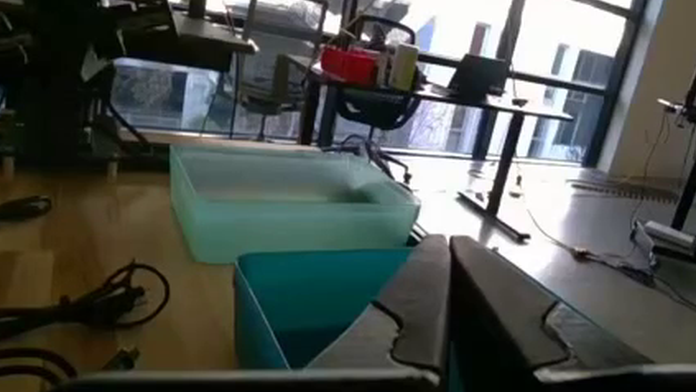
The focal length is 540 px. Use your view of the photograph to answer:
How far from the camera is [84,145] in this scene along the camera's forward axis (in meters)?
0.697

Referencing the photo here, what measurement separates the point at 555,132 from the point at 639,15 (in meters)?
1.380

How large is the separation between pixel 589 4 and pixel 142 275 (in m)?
5.106

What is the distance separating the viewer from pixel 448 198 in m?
3.689

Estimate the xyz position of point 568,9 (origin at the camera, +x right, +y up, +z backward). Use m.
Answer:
(2.002, 1.694, -4.562)

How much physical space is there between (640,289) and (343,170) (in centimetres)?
266.5

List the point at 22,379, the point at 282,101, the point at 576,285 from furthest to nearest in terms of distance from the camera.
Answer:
1. the point at 282,101
2. the point at 576,285
3. the point at 22,379

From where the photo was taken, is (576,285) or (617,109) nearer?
(576,285)

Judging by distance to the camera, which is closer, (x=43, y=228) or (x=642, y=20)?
(x=43, y=228)

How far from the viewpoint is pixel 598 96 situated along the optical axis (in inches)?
195.72

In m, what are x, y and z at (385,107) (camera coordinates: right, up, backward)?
(0.253, 0.574, -3.439)

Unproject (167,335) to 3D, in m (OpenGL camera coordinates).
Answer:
(-0.135, -0.105, -0.426)

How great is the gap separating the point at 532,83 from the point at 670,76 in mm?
1347

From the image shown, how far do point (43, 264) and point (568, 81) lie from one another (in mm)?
5038

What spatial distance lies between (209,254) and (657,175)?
17.811 ft

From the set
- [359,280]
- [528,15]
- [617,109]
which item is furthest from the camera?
[617,109]

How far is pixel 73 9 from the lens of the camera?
21.50 inches

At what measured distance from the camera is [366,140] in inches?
153.57

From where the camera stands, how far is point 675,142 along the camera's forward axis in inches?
189.35

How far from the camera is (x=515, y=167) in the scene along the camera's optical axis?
463.0cm

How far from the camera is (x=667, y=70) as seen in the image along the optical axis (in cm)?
462.6

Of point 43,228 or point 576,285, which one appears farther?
point 576,285

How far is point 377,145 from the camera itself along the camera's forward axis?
4298 millimetres
